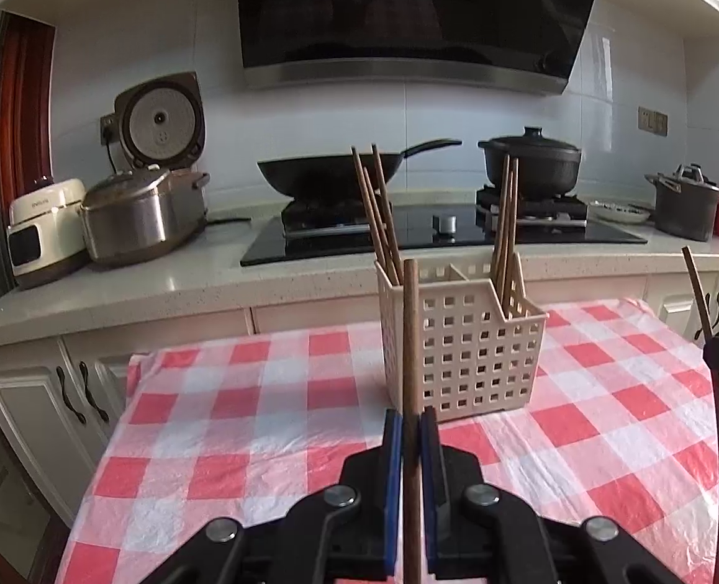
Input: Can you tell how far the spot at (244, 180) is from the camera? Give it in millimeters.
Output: Depth: 1046 mm.
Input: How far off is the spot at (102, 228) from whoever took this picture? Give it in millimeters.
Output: Looks like 658 mm.
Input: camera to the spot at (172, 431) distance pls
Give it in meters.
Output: Maybe 0.37 m.
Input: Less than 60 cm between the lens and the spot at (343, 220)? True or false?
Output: False.
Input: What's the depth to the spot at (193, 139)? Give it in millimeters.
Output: The camera is 903 mm from the spot at (193, 139).
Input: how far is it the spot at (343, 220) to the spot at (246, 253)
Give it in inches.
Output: Somewhere around 8 in.
